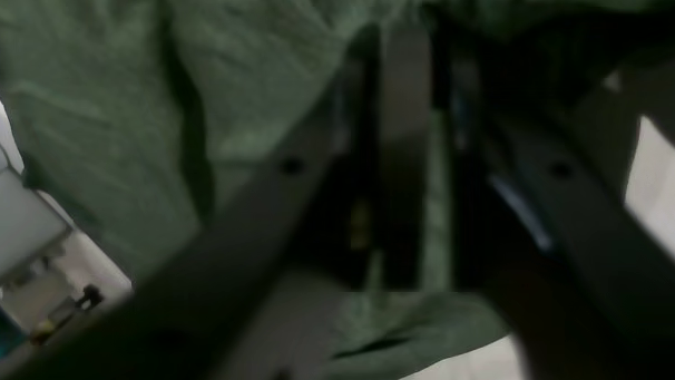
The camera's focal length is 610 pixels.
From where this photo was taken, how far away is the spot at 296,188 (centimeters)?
8.0 centimeters
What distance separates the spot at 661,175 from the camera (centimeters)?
13.5 centimeters
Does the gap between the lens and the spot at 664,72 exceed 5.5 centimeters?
yes
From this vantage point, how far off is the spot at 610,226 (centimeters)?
6.8 centimeters
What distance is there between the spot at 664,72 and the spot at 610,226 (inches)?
2.7 inches
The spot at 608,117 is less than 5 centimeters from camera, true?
no
